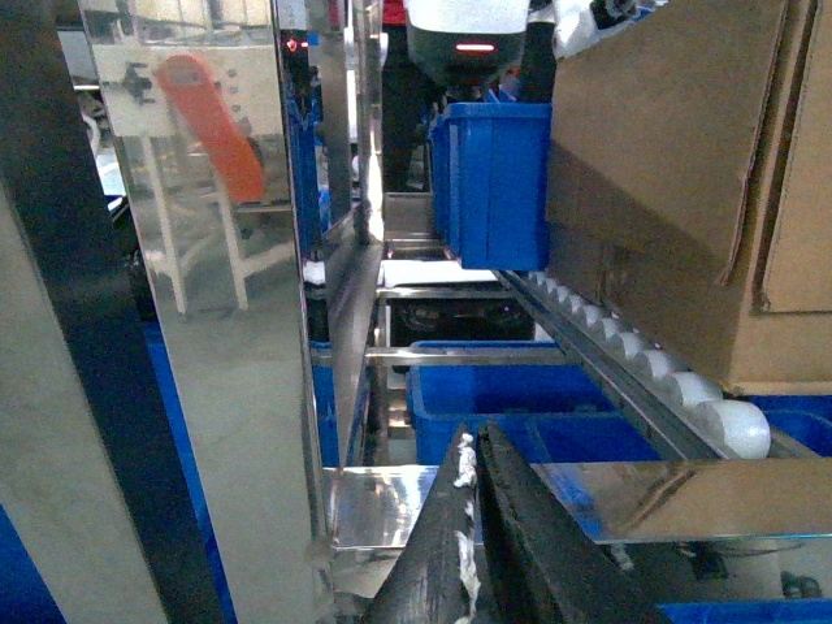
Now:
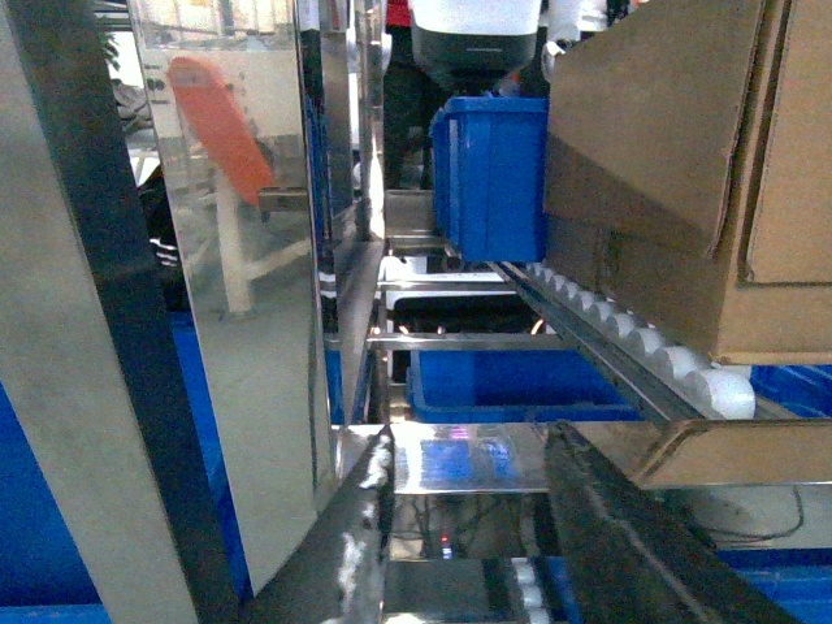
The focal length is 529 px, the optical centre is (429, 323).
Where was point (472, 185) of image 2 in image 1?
[473, 192]
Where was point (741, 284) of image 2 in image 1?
[756, 312]
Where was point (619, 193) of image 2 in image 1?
[625, 207]
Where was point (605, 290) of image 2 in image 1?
[610, 306]
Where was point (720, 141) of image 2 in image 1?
[735, 162]
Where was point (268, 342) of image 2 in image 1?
[254, 394]
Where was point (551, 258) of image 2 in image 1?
[554, 268]
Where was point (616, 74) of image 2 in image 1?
[623, 84]
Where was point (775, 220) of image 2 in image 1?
[793, 247]
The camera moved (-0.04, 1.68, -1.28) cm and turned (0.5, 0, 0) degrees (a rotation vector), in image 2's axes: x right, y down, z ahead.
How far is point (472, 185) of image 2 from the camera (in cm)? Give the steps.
Same point in image 1: (473, 192)
Lens distortion: small
Without the rotation = (473, 192) rotated by (-0.5, 0, 0) degrees = (473, 197)
Disparity in y = 197 - 185 = 12 px
Pixels from centre = 197 - 323 = -126 px
Depth = (focal length · move down - pixels from centre · move ahead) / disparity = (529 · 1.68 - (-126) · (-1.28)) / 12 = (888.72 - 161.28) / 12 = 727.44 / 12 = 60.6 cm
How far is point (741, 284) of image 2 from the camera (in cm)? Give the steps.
Same point in image 1: (756, 312)
Lens distortion: small
Without the rotation = (756, 312) rotated by (-0.5, 0, 0) degrees = (756, 317)
Disparity in y = 317 - 284 = 33 px
Pixels from centre = 317 - 323 = -6 px
Depth = (focal length · move down - pixels from centre · move ahead) / disparity = (529 · 1.68 - (-6) · (-1.28)) / 33 = (888.72 - 7.68) / 33 = 881.04 / 33 = 26.7 cm
